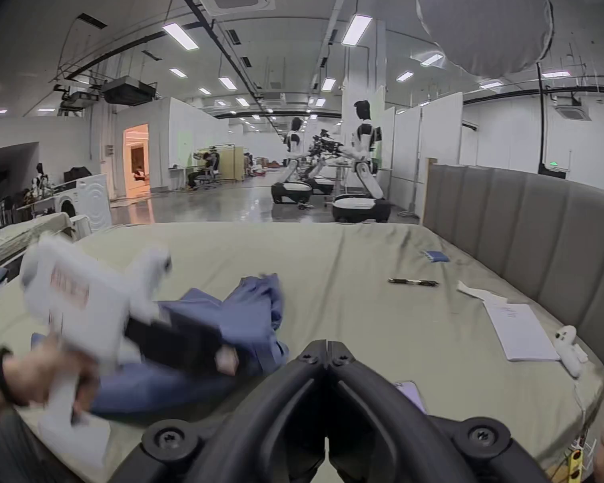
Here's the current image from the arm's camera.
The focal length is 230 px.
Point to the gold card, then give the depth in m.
Gold card not visible.
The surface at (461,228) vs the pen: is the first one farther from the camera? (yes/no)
Yes.
